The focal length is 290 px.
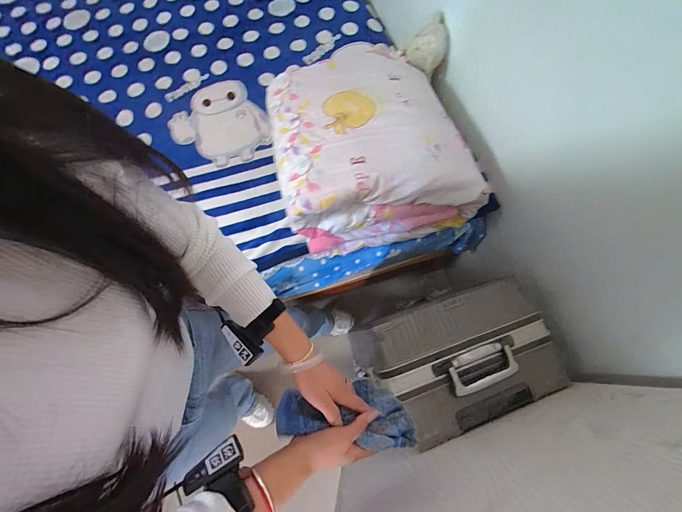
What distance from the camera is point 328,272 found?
0.911 m

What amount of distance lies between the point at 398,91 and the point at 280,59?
79.4 centimetres

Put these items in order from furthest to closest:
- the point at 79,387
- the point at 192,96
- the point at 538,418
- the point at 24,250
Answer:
the point at 192,96, the point at 538,418, the point at 79,387, the point at 24,250

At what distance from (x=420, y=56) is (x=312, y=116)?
47.3cm

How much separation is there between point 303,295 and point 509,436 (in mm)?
727

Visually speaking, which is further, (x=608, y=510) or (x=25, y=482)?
(x=608, y=510)

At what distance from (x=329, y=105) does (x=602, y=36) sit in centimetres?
93.4

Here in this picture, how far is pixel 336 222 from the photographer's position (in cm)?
71.5

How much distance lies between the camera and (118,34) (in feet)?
4.480

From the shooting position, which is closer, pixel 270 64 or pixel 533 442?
pixel 533 442

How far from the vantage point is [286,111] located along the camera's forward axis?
0.778 meters

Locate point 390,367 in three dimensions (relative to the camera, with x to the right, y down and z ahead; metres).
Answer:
(0.112, 0.252, 0.655)

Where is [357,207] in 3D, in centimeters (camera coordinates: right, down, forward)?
(4.1, -11.7, 69.8)

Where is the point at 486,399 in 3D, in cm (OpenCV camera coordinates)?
(33.1, 32.5, 65.6)

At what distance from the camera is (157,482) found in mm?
264

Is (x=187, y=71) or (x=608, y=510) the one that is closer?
(x=608, y=510)

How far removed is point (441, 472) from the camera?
495 millimetres

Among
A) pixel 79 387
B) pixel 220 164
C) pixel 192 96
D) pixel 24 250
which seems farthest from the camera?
pixel 192 96

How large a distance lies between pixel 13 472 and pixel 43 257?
4.69 inches

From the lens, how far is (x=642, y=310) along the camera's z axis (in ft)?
2.197

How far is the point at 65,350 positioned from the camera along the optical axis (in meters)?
0.182

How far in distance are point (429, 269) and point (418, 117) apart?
0.838 meters

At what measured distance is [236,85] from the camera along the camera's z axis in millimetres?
1193
